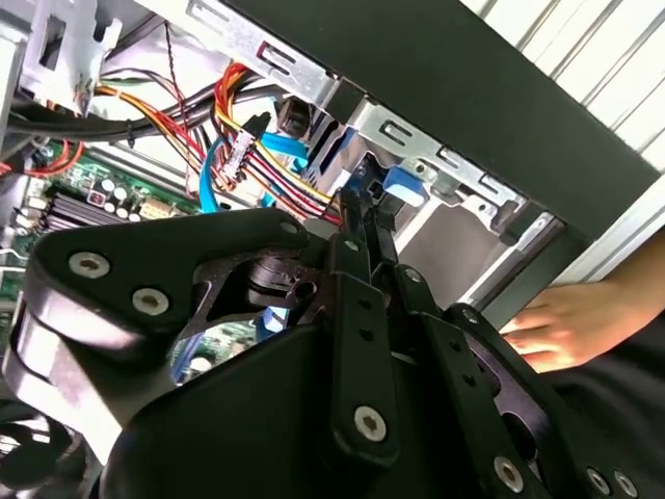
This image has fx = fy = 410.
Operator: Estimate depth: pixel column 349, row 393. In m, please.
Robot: 0.067 m
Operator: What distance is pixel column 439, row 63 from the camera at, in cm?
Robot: 12.7 cm
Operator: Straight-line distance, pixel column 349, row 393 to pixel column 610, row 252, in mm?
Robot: 459 mm
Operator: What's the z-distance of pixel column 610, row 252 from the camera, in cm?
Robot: 42.4 cm
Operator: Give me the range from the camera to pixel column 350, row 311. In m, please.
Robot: 0.087 m
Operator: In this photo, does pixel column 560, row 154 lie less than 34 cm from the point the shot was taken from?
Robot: yes
